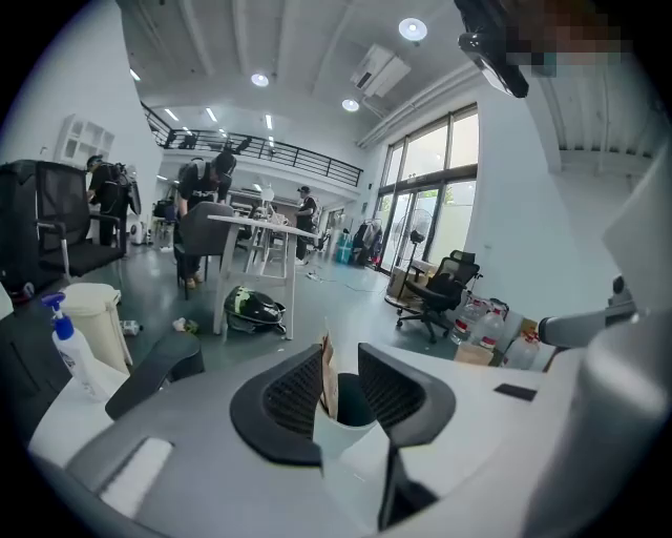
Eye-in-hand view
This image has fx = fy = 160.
Judging by depth only, is the spot at pixel x=412, y=179 nearer to the viewer than the spot at pixel x=310, y=305? Answer yes or no.
=> No.
Out of the spot at pixel x=269, y=323 and the spot at pixel x=231, y=305, which is closer in?
=> The spot at pixel x=231, y=305.
Please tell me the depth of the spot at pixel x=352, y=350 as seen from the camera. No need to be exact. Write numbers in words.
=> Four feet.
Can you tell how far the spot at pixel x=312, y=178 is from the camera? No need to be exact. Write numbers in words.
=> Seventeen feet.
How much is the distance from the spot at pixel x=231, y=305 to the spot at pixel x=352, y=350? No need to be exact. Write numbers in words.
=> Three feet.
